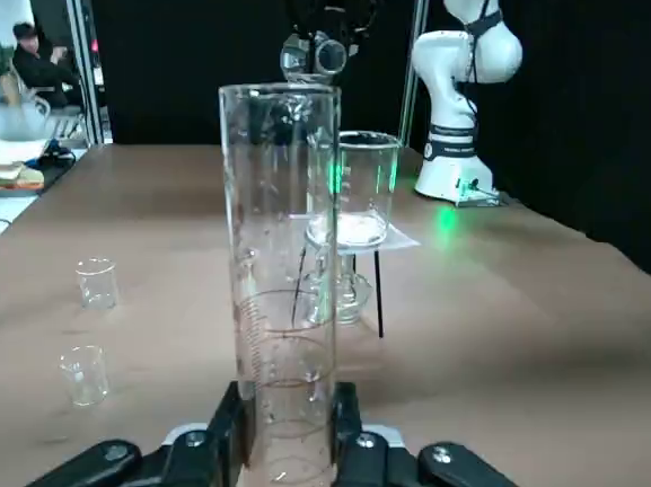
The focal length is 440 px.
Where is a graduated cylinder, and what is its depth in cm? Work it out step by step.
Location: (280, 301)
Endpoints: (232, 304), (335, 304)
Size in the image = 335 − 232 = 103 px
Physical size ≈ 2.9 cm
Distance from the camera = focal length × physical size / size in the image = 440 × 2.9 / 103 = 12.4 cm
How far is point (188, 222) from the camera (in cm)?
91.0
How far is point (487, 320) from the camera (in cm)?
62.2
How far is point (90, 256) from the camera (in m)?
0.75
